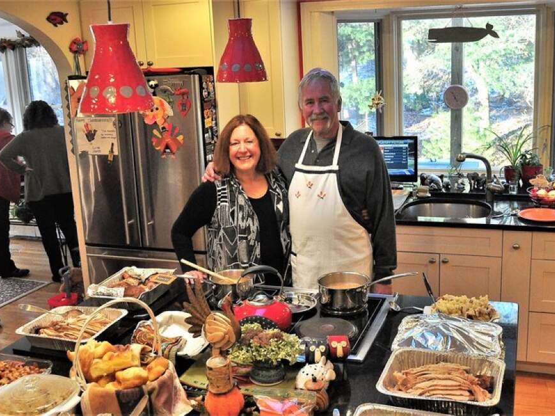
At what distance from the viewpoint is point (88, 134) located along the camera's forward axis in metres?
4.09

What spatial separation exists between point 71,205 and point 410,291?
10.5 feet

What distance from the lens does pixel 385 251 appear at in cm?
253

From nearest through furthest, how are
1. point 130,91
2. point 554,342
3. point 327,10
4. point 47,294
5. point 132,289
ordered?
point 130,91 < point 132,289 < point 554,342 < point 327,10 < point 47,294

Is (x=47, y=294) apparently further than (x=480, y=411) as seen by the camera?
Yes

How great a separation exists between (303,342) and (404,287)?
2125 millimetres

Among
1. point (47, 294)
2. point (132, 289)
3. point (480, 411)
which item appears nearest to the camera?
point (480, 411)

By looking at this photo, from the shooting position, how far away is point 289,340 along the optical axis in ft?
5.30

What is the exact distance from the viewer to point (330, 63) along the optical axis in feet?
14.3

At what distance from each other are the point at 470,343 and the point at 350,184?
3.17ft

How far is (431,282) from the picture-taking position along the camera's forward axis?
3.65m

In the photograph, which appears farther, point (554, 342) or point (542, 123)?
point (542, 123)

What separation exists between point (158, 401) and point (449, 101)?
360 centimetres

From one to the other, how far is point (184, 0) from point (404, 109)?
1871mm

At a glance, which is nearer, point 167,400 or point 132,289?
point 167,400

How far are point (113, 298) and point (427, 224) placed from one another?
6.57 feet

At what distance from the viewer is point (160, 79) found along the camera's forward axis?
3825 millimetres

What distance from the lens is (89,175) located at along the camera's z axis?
4.15 m

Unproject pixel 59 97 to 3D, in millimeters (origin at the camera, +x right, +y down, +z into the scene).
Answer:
(-2428, -1233, 6973)

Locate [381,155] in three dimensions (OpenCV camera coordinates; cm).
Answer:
(42, -21, 252)

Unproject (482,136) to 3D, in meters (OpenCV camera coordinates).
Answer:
(1.53, -0.54, 4.57)

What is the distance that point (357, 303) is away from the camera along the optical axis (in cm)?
198

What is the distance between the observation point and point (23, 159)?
5609 millimetres
